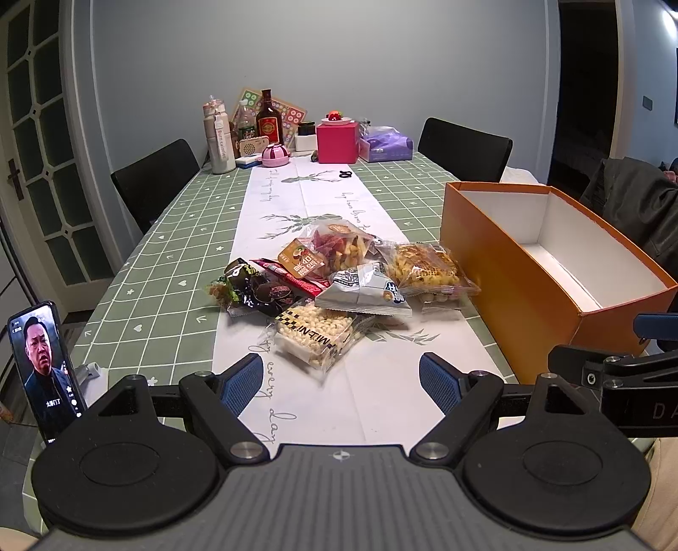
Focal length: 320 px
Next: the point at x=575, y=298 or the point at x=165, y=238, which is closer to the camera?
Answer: The point at x=575, y=298
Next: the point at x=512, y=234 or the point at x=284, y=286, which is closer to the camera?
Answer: The point at x=284, y=286
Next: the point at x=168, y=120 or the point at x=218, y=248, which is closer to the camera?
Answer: The point at x=218, y=248
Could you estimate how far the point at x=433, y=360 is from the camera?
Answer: Approximately 13.4 cm
